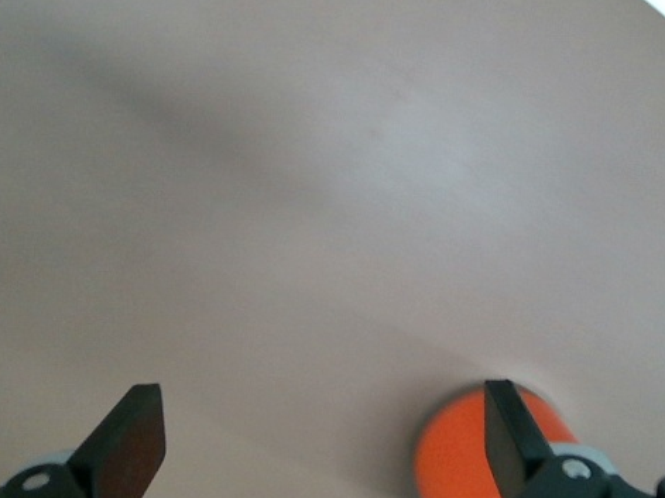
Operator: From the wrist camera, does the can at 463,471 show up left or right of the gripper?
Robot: right
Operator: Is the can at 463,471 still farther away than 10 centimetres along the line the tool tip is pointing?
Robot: yep
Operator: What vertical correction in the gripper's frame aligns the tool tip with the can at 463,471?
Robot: 24.7 centimetres down
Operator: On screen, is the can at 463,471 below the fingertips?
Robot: yep
